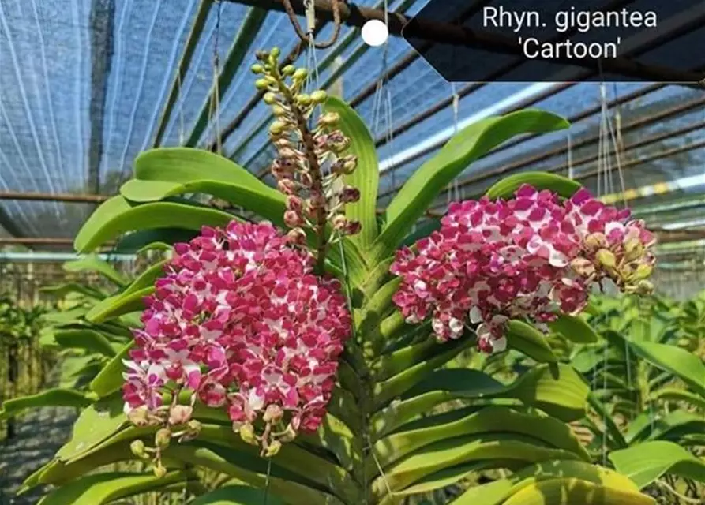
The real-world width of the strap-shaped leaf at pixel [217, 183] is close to 5 cm.
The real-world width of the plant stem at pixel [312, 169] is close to 1 cm.
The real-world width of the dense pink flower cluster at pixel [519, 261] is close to 14 cm.
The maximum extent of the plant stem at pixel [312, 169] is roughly 22 cm.
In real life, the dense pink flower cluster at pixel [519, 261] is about 28 cm long.
